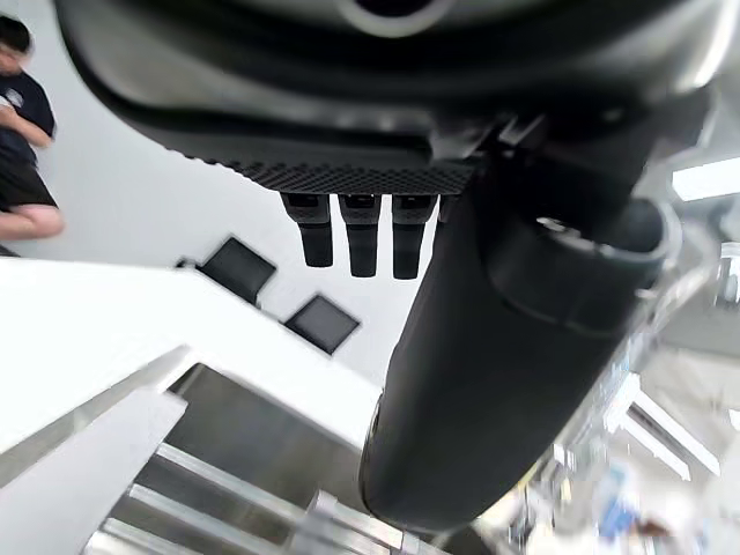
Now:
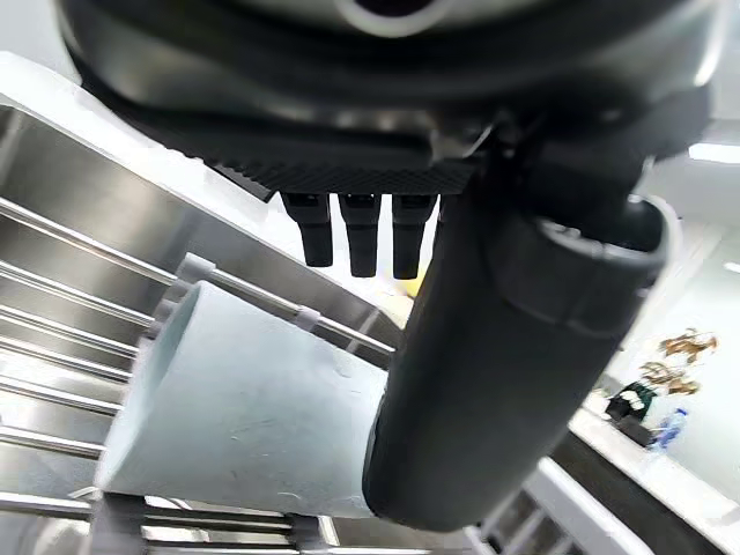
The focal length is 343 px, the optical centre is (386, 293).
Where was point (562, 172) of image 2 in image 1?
on the gripper
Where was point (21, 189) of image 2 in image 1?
[189, 421]
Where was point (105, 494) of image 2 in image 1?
out of view
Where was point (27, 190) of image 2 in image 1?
[193, 422]
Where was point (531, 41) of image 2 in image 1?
on the gripper
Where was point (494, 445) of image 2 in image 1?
on the gripper
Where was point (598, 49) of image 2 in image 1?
on the gripper
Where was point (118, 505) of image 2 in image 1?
out of view
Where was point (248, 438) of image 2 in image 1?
out of view
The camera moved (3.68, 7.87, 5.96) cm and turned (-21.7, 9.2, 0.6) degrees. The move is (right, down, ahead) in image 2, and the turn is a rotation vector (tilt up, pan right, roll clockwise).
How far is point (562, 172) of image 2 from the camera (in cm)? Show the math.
Match in image 1: it moves with the camera, so can't triangulate
Depth ≈ 4.5 cm
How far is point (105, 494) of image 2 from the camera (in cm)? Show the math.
Match in image 1: out of view, so can't triangulate
Depth ≈ 10.2 cm
